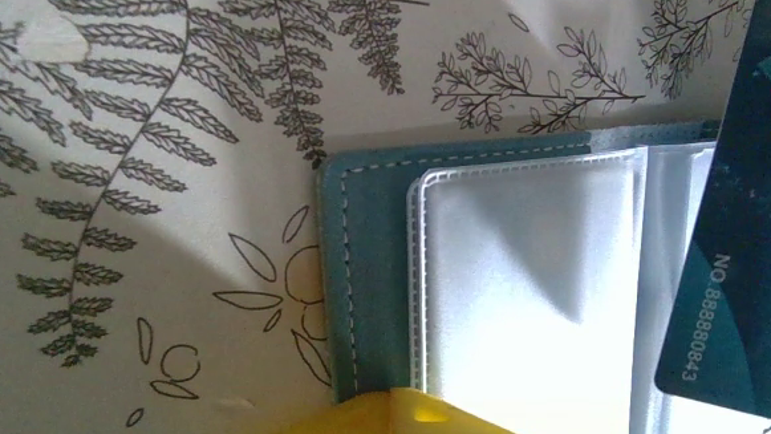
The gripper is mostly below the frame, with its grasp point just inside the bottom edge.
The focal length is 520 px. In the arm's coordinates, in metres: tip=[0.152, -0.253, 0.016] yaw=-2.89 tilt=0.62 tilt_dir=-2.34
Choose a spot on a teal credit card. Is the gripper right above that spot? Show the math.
Teal credit card: pixel (738, 227)
Going straight down, the gripper lands at: (380, 408)
Gap right in the image ~ 0.064 m
Gap up in the image ~ 0.033 m
Image right, in the arm's axes = (cos(yaw), sin(yaw)) = (cos(-2.89), sin(-2.89)) = (-0.969, -0.249)
Image up, in the arm's axes = (-sin(yaw), cos(yaw)) = (0.249, -0.969)
Move = gap right * image right + gap up * image up = 0.064 * (-0.969, -0.249) + 0.033 * (0.249, -0.969) = (-0.054, -0.048) m
New position = tip + move = (0.152, -0.253) + (-0.054, -0.048) = (0.098, -0.301) m
Length of the move = sqrt((-0.054)**2 + (-0.048)**2) = 0.072 m
Lined up (within 0.02 m)? 0.072 >= 0.02, so no
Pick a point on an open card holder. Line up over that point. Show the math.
Open card holder: pixel (366, 267)
Going straight down, the gripper lands at: (380, 408)
Gap right in the image ~ -0.004 m
Gap up in the image ~ 0.029 m
Image right, in the arm's axes = (cos(yaw), sin(yaw)) = (cos(-2.89), sin(-2.89)) = (-0.969, -0.249)
Image up, in the arm's axes = (-sin(yaw), cos(yaw)) = (0.249, -0.969)
Move = gap right * image right + gap up * image up = -0.004 * (-0.969, -0.249) + 0.029 * (0.249, -0.969) = (0.011, -0.027) m
New position = tip + move = (0.152, -0.253) + (0.011, -0.027) = (0.163, -0.280) m
Length of the move = sqrt(0.011**2 + (-0.027)**2) = 0.029 m
Lined up already (within 0.02 m)? 0.029 >= 0.02, so no
